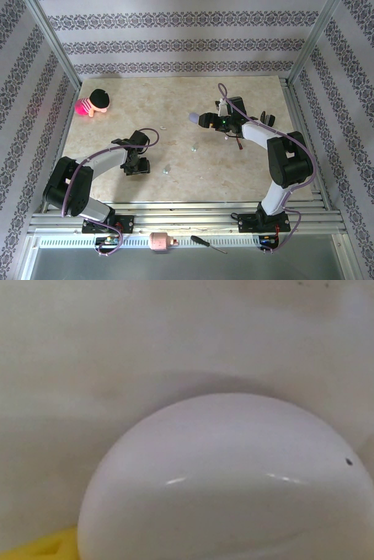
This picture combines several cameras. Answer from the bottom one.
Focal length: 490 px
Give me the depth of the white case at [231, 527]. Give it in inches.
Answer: 2.7 inches.
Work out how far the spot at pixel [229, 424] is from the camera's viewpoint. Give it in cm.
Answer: I'd say 7.0 centimeters.
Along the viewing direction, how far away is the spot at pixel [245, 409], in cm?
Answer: It's roughly 7.1 centimeters from the lens.
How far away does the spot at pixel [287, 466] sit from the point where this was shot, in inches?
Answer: It's about 2.6 inches away.
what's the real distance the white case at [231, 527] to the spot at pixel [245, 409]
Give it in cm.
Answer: Estimated: 1.7 centimeters.
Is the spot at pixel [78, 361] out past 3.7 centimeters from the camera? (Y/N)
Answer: Y
